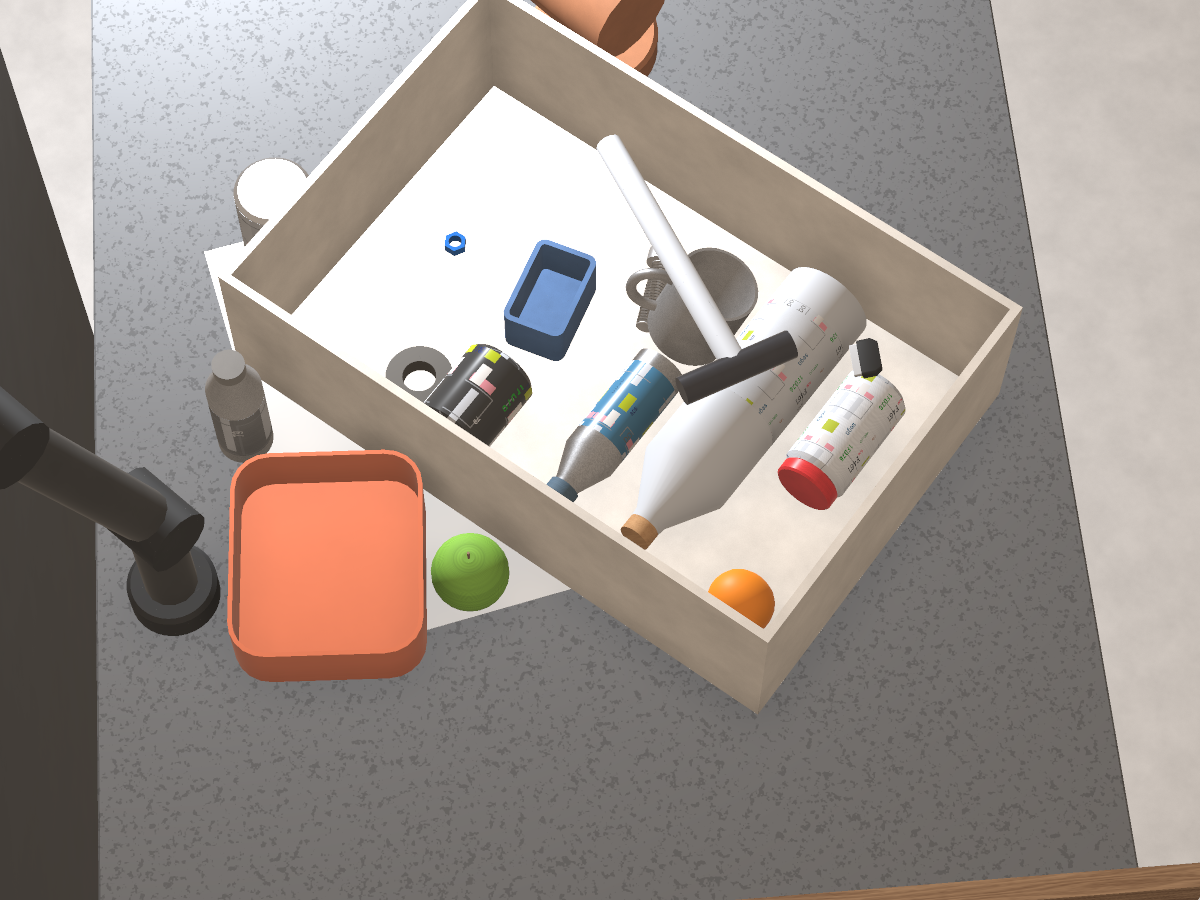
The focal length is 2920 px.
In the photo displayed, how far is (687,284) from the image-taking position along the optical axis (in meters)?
2.654

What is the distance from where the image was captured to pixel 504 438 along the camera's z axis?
8.964 feet

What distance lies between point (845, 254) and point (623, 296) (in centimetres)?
22.5

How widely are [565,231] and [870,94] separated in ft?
1.123

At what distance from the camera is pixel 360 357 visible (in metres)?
2.769

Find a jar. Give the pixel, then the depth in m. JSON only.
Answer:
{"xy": [841, 440], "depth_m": 2.662}

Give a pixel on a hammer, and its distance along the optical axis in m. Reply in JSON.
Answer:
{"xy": [692, 290], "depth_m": 2.650}

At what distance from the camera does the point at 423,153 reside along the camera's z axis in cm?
284.5

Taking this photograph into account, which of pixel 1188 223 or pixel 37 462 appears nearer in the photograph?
pixel 37 462

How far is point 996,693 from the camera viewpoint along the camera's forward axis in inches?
103.35

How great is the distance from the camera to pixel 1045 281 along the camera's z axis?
3.897 metres

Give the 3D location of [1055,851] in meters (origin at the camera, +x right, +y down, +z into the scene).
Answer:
(0.400, 0.353, 2.560)

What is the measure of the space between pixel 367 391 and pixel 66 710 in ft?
2.679

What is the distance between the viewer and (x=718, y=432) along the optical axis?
263.0cm

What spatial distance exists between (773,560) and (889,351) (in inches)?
9.69

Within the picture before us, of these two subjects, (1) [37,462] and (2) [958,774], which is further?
(2) [958,774]

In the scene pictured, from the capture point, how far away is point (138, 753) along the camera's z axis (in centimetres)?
259.8

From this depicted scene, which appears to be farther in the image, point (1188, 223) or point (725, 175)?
point (1188, 223)

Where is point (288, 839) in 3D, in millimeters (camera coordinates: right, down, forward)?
(-274, 342, 2564)
